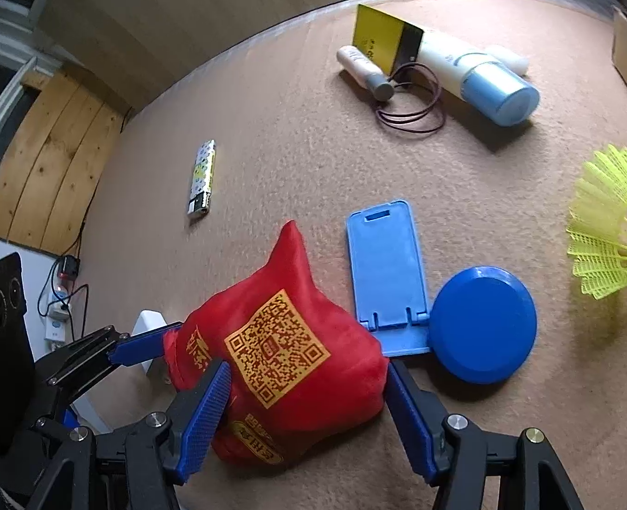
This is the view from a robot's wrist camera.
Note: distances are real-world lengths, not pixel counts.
Input: So how far is the spot at <116, 400> from the spot at <521, 369>? Answer in a sentence.
Output: The spot at <116, 400> and the spot at <521, 369> sit about 34.8 centimetres from each other.
Input: Looking at this photo, what's the depth of the spot at <521, 369>? Answer in a sentence.
Output: The z-distance from the camera to the spot at <521, 369> is 8.9 centimetres.
Input: Please verify whether the lens is less than 40 centimetres from the spot at <116, 400>.
Output: Yes.
Input: Tell me the distance from the viewpoint to the spot at <481, 80>. Answer in a sentence.
Output: The z-distance from the camera to the spot at <481, 80> is 10.9 centimetres.
